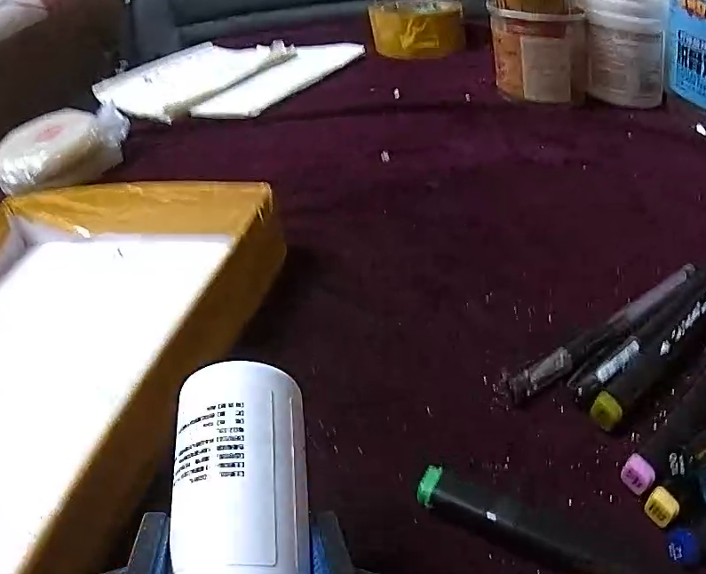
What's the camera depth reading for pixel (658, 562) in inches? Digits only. 6.1
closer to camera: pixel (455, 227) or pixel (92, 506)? pixel (92, 506)
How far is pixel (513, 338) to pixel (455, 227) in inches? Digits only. 3.5
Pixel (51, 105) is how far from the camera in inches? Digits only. 54.9
